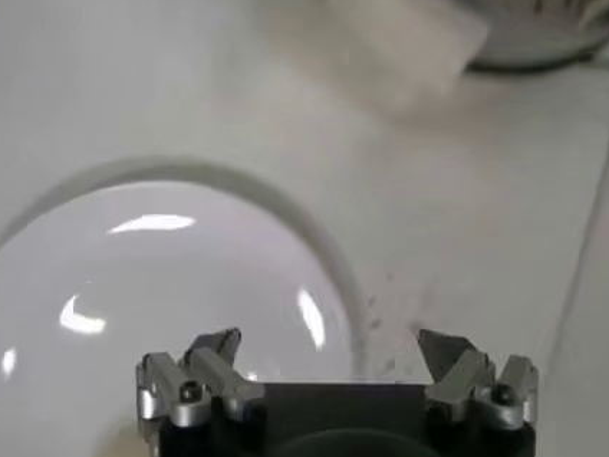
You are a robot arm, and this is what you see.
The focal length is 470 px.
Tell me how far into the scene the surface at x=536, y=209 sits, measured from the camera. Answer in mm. 465
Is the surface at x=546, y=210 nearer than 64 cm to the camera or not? Yes
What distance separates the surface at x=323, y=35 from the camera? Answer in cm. 42.6
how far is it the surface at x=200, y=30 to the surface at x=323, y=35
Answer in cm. 11.0
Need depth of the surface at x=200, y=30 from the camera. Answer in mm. 407
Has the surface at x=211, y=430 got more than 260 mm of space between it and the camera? No
